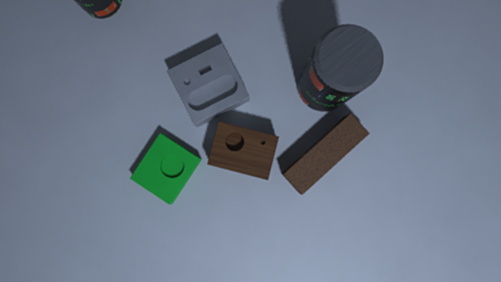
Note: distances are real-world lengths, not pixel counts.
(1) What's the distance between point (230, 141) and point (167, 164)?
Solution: 3.3 inches
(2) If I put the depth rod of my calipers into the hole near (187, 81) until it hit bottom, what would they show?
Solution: 0.3 inches
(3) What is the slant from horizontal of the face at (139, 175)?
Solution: 0°
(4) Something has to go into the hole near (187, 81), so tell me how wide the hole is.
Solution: 0.3 inches
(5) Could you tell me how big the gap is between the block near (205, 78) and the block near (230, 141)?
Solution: 0.4 inches
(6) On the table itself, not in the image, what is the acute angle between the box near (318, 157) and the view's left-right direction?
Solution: 42°
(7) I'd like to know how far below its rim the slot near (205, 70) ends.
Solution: 0.5 inches
